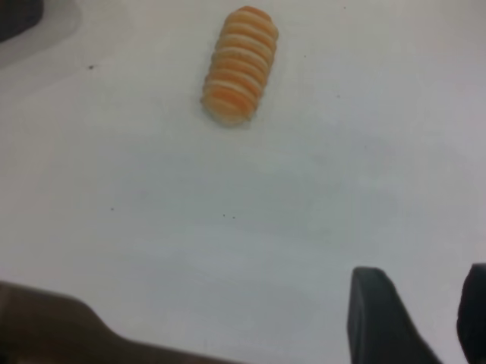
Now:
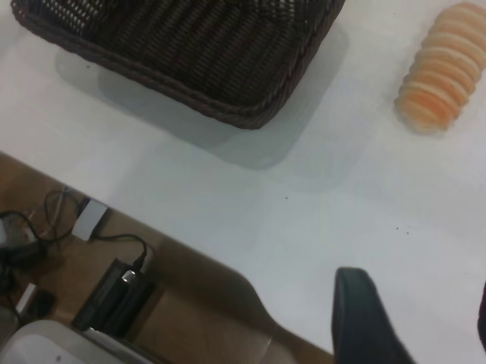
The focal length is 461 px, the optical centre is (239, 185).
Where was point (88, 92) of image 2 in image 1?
out of view
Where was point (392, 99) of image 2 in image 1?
[198, 99]
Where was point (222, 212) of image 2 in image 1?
[43, 236]
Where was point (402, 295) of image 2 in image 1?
[237, 277]
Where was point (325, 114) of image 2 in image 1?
[138, 121]
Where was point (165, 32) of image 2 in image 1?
out of view
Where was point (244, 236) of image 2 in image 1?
[71, 256]
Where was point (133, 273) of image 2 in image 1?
out of view
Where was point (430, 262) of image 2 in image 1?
[257, 241]
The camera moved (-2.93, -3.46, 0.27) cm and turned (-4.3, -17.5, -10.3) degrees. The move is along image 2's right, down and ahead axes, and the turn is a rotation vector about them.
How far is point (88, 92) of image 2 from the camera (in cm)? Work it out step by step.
Same point in image 1: out of view, so can't triangulate
Depth by eye: about 53.0 cm
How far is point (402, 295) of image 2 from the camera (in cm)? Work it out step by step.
Same point in image 1: (237, 277)
Lens distortion: small
Corrected for the turn = (237, 277) rotated by (4.3, 17.5, 10.3) degrees = (366, 256)
Shift in y = 256 - 295 = -39 px
Pixels from centre = 256 - 185 = 71 px
Depth = (focal length * move down - pixels from centre * move ahead) / shift = (461 * (-3.46) - 71 * 0.27) / (-39) = (-1595.06 - 19.17) / (-39) = -1614.23 / (-39) = 41.4 cm
